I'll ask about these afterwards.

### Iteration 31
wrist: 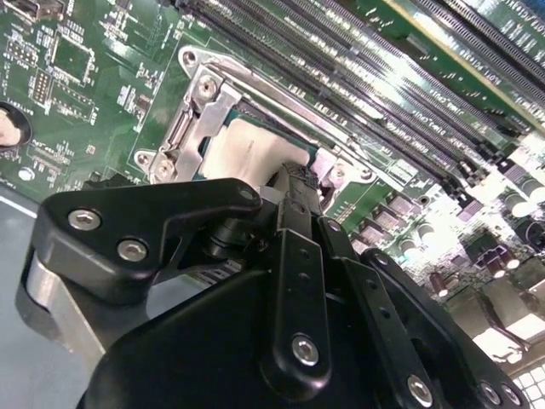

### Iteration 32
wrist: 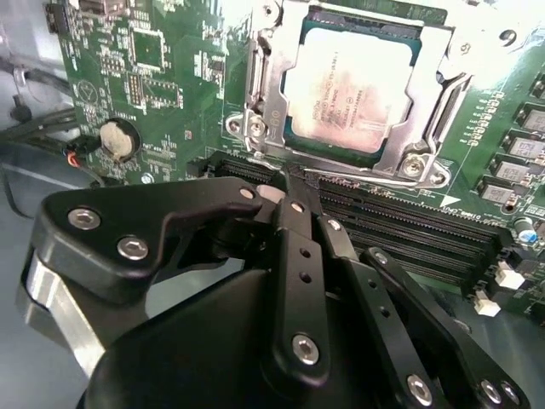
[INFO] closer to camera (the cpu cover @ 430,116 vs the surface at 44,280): the surface at 44,280
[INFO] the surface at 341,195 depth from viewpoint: 0.161 m
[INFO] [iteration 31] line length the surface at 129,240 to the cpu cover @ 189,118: 0.090 m
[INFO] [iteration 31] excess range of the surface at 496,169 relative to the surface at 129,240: 0.065 m
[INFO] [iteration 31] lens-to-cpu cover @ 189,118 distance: 0.150 m
